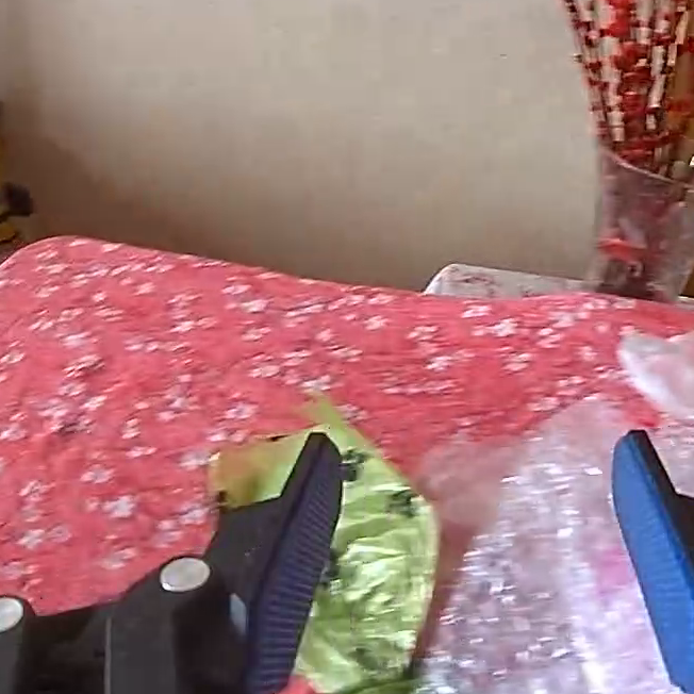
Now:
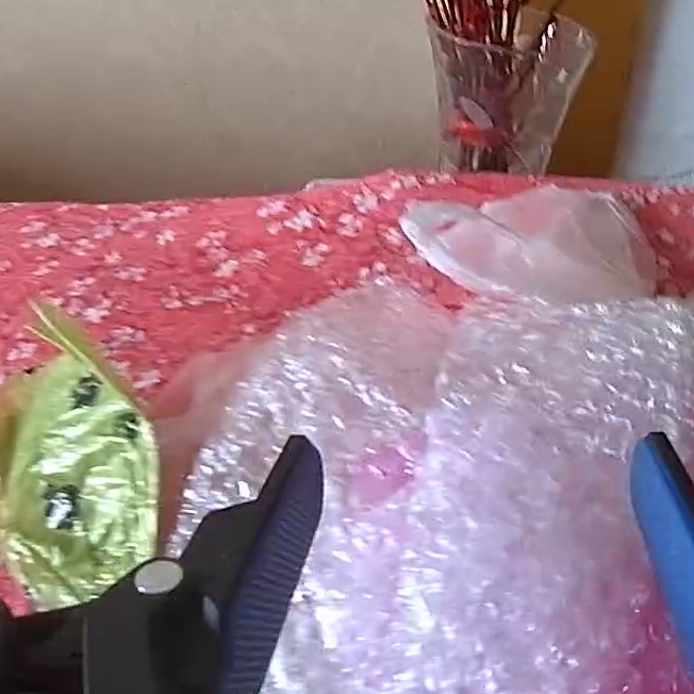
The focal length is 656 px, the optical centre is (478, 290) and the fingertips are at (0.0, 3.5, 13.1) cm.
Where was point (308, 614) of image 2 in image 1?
[573, 667]
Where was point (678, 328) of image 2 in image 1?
out of view
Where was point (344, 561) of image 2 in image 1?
[600, 628]
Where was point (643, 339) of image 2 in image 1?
out of view
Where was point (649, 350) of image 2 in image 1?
out of view
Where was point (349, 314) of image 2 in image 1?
[581, 427]
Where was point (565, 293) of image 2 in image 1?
out of view
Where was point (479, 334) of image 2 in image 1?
[685, 455]
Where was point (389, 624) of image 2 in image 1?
[641, 677]
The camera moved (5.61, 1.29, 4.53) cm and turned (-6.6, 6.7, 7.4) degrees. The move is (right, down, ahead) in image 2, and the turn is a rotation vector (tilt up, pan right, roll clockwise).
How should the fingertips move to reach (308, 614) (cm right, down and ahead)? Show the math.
Same point in image 1: (573, 667)
Lens distortion: too large to triangulate
Estimated depth ≈ 13.0 cm
Right of the camera ≈ -3.8 cm
Down from the camera ≈ 7.2 cm
Offset = (right, down, depth) - fingertips = (-3.8, 7.2, 13.0) - (0.0, 3.5, 13.1) = (-3.8, 3.7, -0.1) cm
If I closed now, would that point be between the fingertips? no
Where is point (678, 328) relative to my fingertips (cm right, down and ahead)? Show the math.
Same point in image 1: out of view, so can't triangulate
Estimated depth ≈ 19.7 cm
Right of the camera ≈ 6.2 cm
Down from the camera ≈ 1.2 cm
Offset = (right, down, depth) - fingertips = (6.2, 1.2, 19.7) - (0.0, 3.5, 13.1) = (6.2, -2.3, 6.6) cm
If I closed now, would that point be between the fingertips? no
